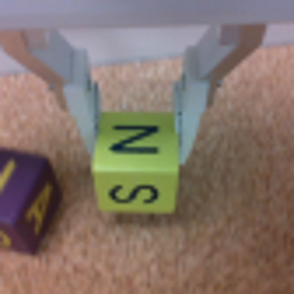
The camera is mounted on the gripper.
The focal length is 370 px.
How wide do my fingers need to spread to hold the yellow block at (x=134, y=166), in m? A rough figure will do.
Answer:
0.04 m
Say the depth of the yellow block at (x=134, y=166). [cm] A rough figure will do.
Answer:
15 cm
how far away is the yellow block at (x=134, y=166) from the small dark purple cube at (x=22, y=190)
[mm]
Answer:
47 mm
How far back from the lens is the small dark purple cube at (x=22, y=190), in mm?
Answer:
153 mm
